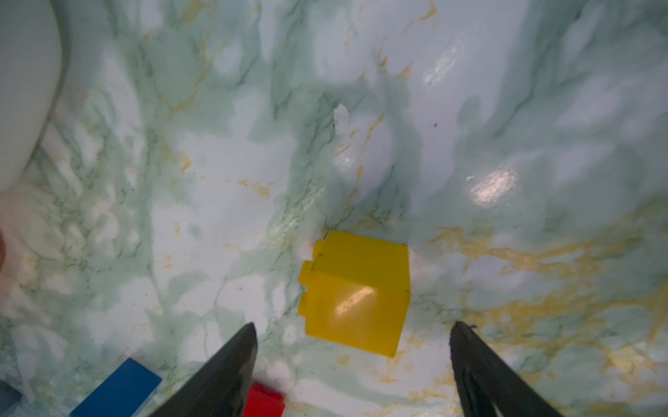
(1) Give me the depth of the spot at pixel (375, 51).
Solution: Depth: 86 millimetres.
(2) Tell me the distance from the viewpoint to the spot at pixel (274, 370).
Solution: It's about 161 millimetres away.
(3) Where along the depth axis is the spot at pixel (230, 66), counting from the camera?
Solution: The depth is 97 millimetres.
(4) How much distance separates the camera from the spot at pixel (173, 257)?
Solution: Close to 141 millimetres.
